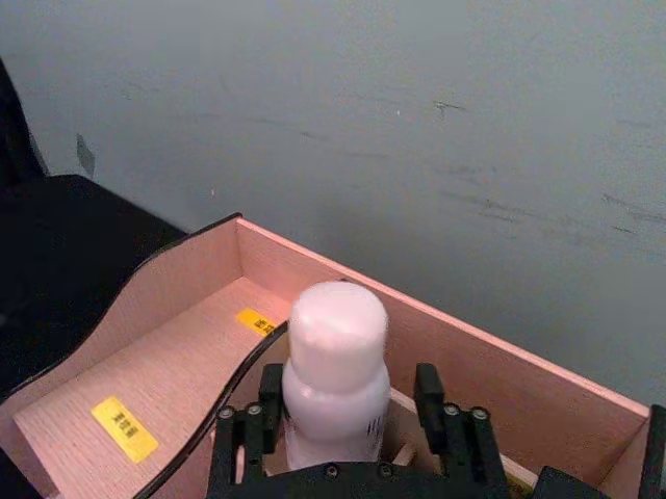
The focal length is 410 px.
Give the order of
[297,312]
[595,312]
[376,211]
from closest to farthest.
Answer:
[297,312] → [595,312] → [376,211]

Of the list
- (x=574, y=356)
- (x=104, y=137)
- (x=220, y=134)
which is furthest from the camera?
(x=104, y=137)

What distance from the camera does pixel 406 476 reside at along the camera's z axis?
0.333 ft

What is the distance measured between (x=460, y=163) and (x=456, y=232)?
0.053 meters

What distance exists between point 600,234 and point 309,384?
20.2 centimetres

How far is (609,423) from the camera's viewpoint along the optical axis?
18.4cm

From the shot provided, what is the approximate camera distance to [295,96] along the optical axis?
0.343m

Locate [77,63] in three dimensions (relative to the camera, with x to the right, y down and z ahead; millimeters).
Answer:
(-344, -254, 553)

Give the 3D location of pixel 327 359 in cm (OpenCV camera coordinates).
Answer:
(-0.1, 3.7, 13.9)

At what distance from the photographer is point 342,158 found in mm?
342

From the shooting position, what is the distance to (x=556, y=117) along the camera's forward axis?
0.231 meters

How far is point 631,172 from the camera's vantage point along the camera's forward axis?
22.1 centimetres

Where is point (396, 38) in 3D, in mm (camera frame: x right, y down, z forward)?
(44, -139, 267)

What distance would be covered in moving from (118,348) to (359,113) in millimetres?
239

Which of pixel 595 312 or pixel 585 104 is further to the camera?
pixel 595 312

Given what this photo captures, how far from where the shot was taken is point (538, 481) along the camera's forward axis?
0.139m

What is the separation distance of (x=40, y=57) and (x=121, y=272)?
39.3cm

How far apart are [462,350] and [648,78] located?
16.4cm

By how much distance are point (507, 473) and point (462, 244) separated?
17.4 cm

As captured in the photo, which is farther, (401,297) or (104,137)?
(104,137)

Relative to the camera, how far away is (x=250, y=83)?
0.369m

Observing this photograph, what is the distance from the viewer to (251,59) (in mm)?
355

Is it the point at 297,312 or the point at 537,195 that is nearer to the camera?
the point at 297,312
